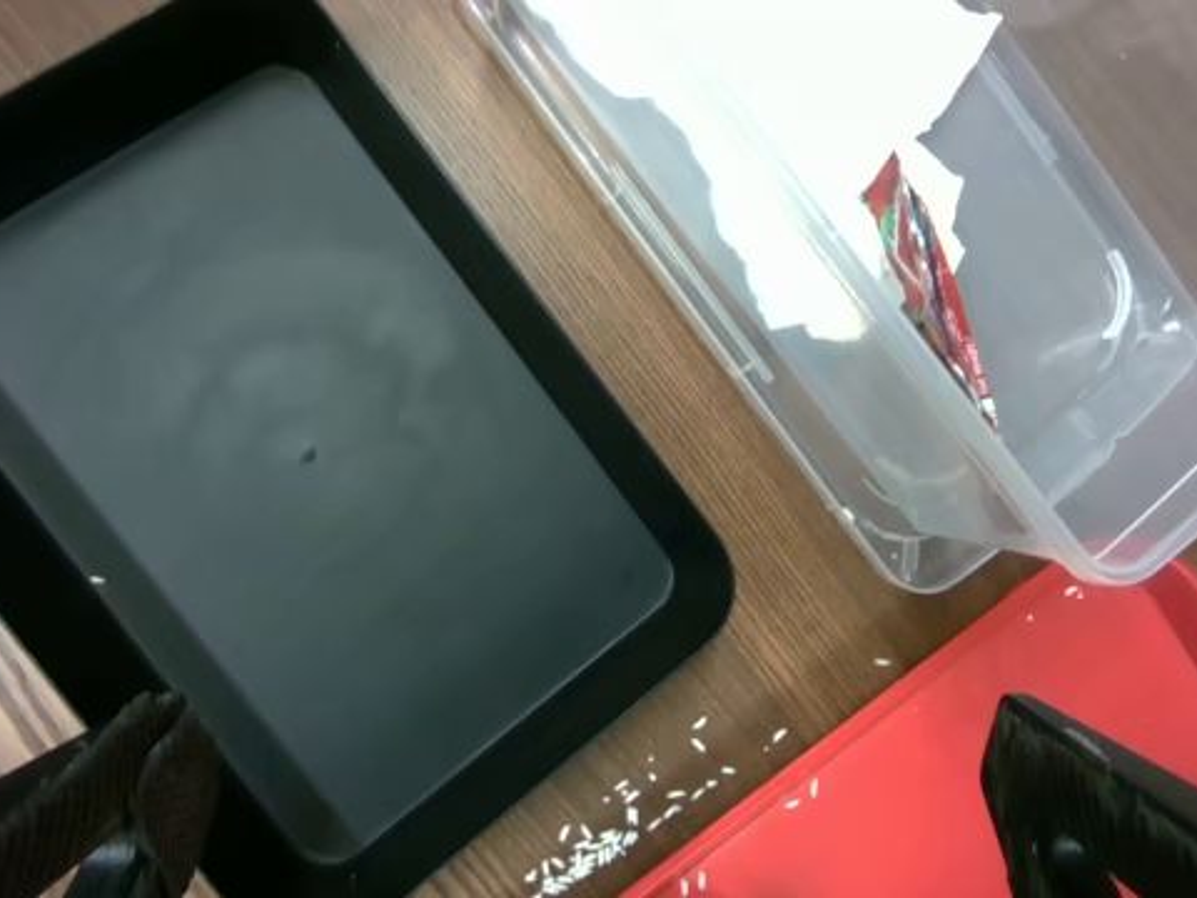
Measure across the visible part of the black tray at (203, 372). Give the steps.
Physical span ~ 20.7 cm
Opposite edges: (7, 622), (497, 253)
Apparent span = sqrt((497 - 7)**2 + (622 - 253)**2) = 613 px
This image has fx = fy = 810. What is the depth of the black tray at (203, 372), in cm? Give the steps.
Distance from the camera = focal length * physical span / apparent span = 810 * 20.7 / 613 = 27.4 cm
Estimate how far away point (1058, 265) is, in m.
0.349
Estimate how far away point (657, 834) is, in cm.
30.1
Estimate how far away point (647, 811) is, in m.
0.301
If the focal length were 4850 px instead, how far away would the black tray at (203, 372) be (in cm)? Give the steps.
Distance from the camera = focal length * physical span / apparent span = 4850 * 20.7 / 613 = 163.8 cm
